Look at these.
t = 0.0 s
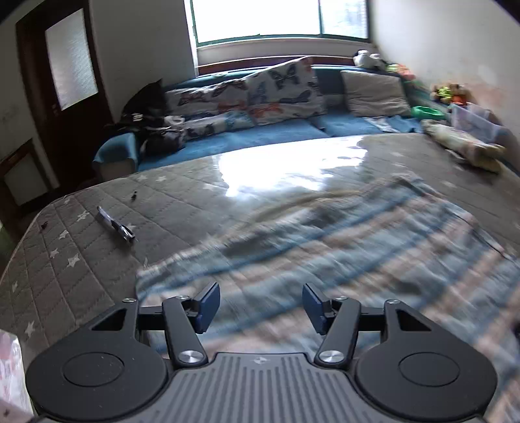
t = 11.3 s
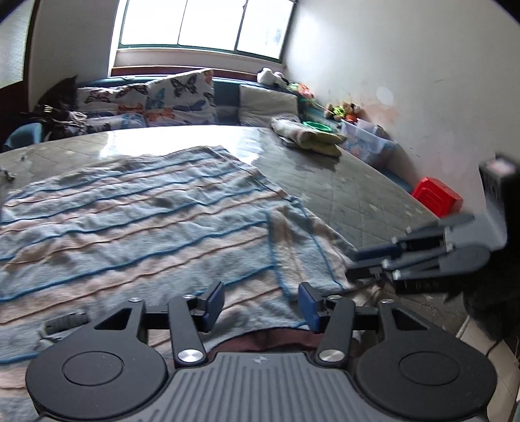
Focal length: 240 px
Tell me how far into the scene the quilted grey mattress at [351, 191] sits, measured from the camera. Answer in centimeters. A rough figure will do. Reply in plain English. The camera is separated from the quilted grey mattress at [351, 191] by 45 centimeters.
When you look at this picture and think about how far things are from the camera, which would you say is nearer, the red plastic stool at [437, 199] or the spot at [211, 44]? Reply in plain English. Between the red plastic stool at [437, 199] and the spot at [211, 44], the one closer to the camera is the red plastic stool at [437, 199].
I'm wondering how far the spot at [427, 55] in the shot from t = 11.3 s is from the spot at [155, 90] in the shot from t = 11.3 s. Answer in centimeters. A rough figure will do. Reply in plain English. The distance from the spot at [155, 90] in the shot from t = 11.3 s to the spot at [427, 55] in the shot from t = 11.3 s is 211 centimeters.
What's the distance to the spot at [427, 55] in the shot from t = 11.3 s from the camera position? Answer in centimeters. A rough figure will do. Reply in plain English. The estimated depth of the spot at [427, 55] in the shot from t = 11.3 s from the camera is 114 centimeters.
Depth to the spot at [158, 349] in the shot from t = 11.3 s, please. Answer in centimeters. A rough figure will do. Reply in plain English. The distance from the camera to the spot at [158, 349] in the shot from t = 11.3 s comes out to 14 centimeters.
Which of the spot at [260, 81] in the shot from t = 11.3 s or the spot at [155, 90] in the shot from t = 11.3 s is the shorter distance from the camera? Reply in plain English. Looking at the spot at [260, 81] in the shot from t = 11.3 s and the spot at [155, 90] in the shot from t = 11.3 s, the camera sits closer to the spot at [155, 90] in the shot from t = 11.3 s.
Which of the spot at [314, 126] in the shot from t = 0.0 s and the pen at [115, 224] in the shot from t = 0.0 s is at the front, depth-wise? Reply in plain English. From the camera's viewpoint, the closer of the spot at [314, 126] in the shot from t = 0.0 s and the pen at [115, 224] in the shot from t = 0.0 s is the pen at [115, 224] in the shot from t = 0.0 s.
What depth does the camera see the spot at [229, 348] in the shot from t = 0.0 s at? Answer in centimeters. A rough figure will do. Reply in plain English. The distance between the lens and the spot at [229, 348] in the shot from t = 0.0 s is 17 centimeters.
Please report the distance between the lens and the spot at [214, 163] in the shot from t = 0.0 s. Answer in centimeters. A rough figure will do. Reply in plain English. The scene depth at the spot at [214, 163] in the shot from t = 0.0 s is 42 centimeters.
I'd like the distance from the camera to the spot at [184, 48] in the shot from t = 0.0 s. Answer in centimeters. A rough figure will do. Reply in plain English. Looking through the camera, the spot at [184, 48] in the shot from t = 0.0 s is about 141 centimeters away.
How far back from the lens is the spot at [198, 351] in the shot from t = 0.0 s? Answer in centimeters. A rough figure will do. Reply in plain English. Looking through the camera, the spot at [198, 351] in the shot from t = 0.0 s is about 6 centimeters away.
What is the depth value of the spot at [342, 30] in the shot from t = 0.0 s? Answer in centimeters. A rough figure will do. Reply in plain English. From the lens, the spot at [342, 30] in the shot from t = 0.0 s is about 197 centimeters away.
